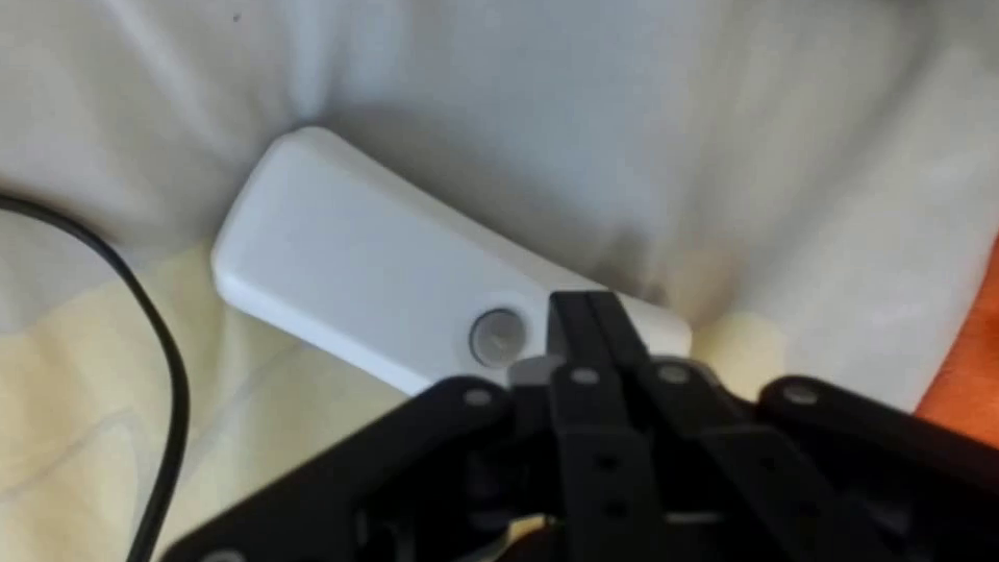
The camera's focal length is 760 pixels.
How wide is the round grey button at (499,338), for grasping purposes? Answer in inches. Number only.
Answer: 0.5
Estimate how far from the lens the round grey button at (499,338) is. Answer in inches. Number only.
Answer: 7.3
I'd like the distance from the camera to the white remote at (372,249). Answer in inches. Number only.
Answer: 7.0
